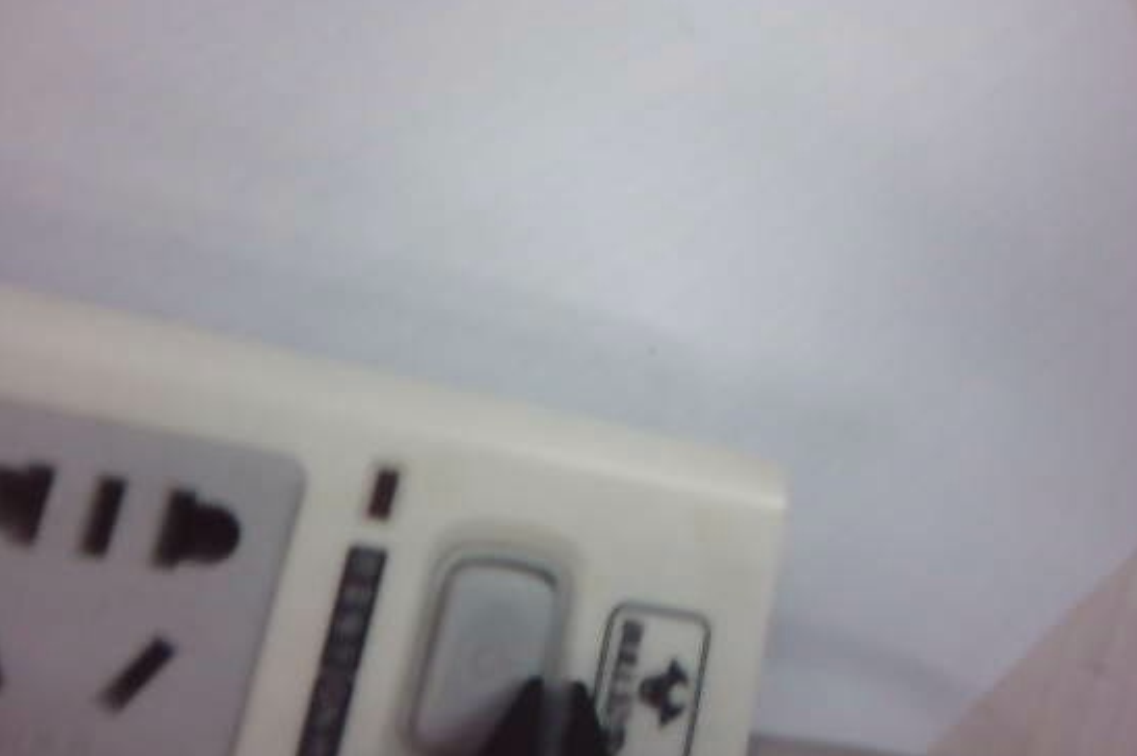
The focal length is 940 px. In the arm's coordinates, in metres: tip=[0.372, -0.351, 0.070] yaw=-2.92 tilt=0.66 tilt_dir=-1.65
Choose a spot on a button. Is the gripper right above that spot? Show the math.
Button: at (487, 640)
Where the gripper would land: (553, 706)
Error right in the picture ≈ -0.007 m
Error up in the picture ≈ 0.007 m
Picture right, in the arm's axes = (cos(yaw), sin(yaw)) = (cos(-2.92), sin(-2.92)) = (-0.976, -0.220)
Picture up, in the arm's axes = (-sin(yaw), cos(yaw)) = (0.220, -0.976)
Move = error right × picture right + error up × picture up = -0.007 × (-0.976, -0.220) + 0.007 × (0.220, -0.976) = (0.008, -0.005) m
Target = tip + move = (0.372, -0.351) + (0.008, -0.005) = (0.380, -0.356) m
Distance to move = √(0.008² + (-0.005)²) = 0.009 m
Lined up (within 0.02 m)? 0.009 < 0.02, so yes
